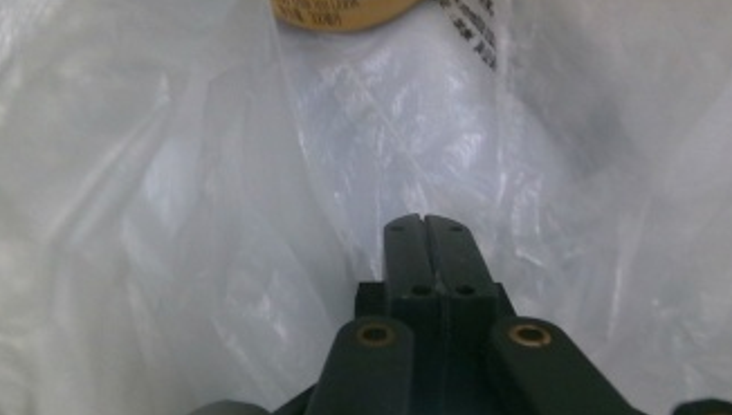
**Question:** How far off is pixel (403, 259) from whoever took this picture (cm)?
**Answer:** 9.0cm

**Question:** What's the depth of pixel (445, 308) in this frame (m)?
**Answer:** 0.078m

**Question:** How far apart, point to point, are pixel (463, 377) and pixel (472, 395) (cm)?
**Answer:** 0.3cm

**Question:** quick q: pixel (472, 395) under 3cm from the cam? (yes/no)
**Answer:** no

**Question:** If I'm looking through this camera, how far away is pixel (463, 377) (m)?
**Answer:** 0.077m

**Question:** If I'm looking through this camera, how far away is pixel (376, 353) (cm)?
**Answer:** 6.5cm

